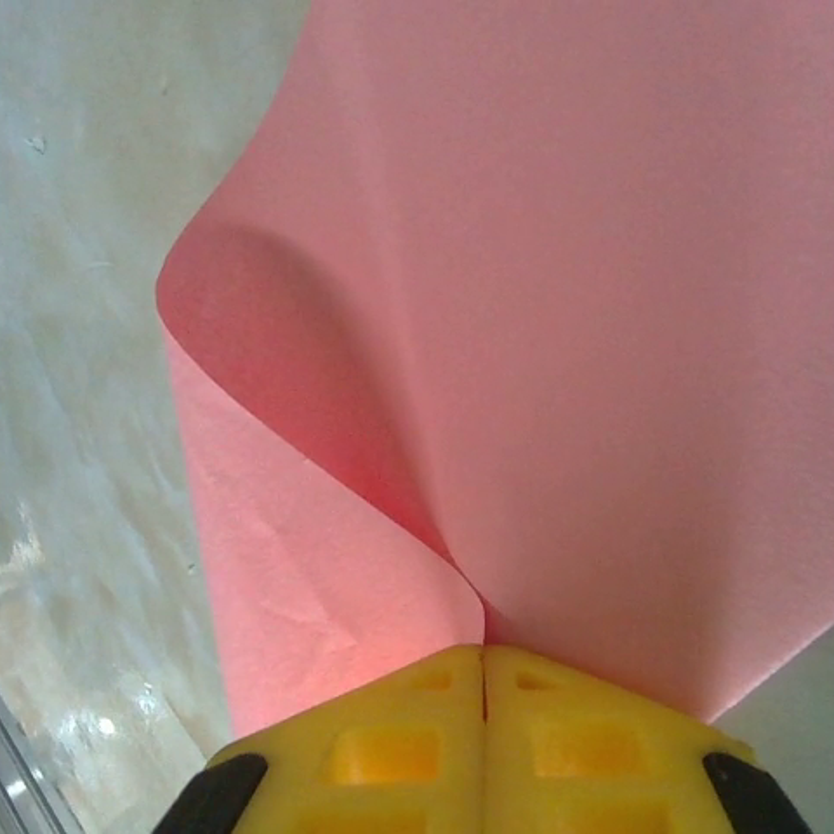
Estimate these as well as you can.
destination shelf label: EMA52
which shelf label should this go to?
shelf label EMA52
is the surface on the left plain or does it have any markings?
it has blotchy, streaky marks with a few shiny spots.
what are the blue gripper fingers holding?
the gripper fingers are actually yellow, and they're pinching a pink sheet.
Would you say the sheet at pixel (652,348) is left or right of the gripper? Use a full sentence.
Horizontally, the sheet at pixel (652,348) is offset from the gripper to the right.
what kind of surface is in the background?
it's a pale greyish, slightly shiny flat surface.
